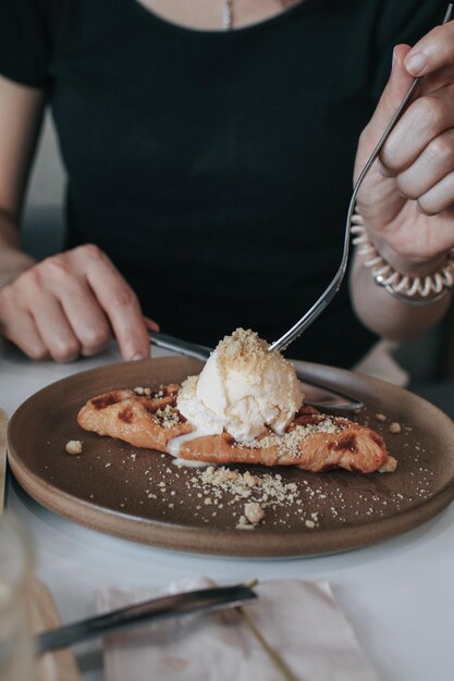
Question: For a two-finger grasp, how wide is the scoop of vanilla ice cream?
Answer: 2.6 in

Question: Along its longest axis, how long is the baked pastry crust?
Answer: 6.7 in

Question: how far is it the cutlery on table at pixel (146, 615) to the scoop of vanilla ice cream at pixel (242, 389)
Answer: 7.4 in

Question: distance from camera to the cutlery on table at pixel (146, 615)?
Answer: 20.4 in

